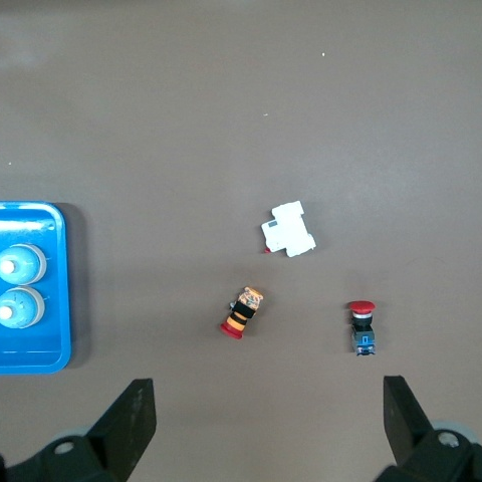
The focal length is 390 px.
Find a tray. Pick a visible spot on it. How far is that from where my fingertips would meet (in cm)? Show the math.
Where the fingertips would meet: pixel (268, 384), depth ≈ 16.4 cm
Tray: pixel (38, 348), depth ≈ 61.6 cm
Ahead = object depth − fingertip depth = 61.6 − 16.4 = 45.2 cm
Right of the fingertips ≈ -39.9 cm
Down from the fingertips ≈ 11.1 cm
Distance = √(ahead² + right² + down²) = √(45.2² + (-39.9)² + 11.1²) = 61.3 cm
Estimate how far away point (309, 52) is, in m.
0.592
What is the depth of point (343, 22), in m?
0.589
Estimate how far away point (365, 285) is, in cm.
61.7
